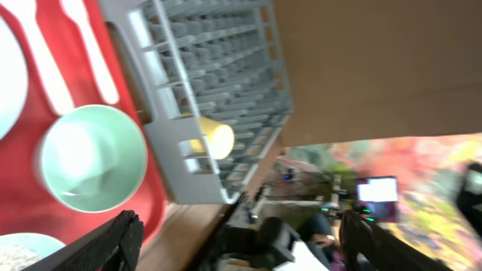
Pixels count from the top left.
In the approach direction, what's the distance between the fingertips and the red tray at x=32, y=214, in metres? 0.115 m
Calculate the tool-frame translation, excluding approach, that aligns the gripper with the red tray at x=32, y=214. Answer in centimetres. left: 21.2 cm and down: 10.7 cm
